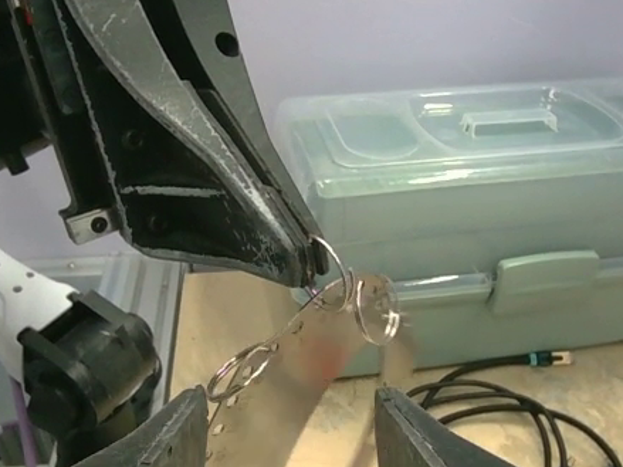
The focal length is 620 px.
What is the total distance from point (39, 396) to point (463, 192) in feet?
1.139

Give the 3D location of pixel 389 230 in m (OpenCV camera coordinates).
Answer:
(0.062, -0.002, 0.496)

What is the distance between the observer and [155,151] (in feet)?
0.670

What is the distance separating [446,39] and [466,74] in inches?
1.80

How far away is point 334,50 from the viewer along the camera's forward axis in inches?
25.40

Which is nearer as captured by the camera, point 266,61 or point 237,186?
point 237,186

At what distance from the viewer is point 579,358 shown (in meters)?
0.606

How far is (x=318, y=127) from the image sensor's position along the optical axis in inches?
21.86

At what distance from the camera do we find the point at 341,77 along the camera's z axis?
2.166ft

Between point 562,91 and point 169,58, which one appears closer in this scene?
point 169,58

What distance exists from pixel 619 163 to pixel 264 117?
1.150ft

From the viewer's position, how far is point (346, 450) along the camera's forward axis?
0.512 meters

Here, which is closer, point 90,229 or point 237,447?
point 237,447

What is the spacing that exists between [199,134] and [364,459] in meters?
0.399

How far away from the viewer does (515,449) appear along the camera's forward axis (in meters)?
0.513

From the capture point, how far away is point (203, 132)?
7.02 inches

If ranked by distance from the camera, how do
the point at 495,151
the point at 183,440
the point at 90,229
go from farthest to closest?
the point at 495,151 → the point at 90,229 → the point at 183,440

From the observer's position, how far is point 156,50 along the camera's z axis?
187 mm

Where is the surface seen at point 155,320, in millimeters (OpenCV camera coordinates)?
(-167, 92, 649)

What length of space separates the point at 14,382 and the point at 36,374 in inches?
1.94

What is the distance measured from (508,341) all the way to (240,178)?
47.2 cm

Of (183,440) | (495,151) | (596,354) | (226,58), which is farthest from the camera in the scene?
(596,354)

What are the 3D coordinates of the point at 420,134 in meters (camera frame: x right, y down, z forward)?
(0.094, -0.085, 0.539)
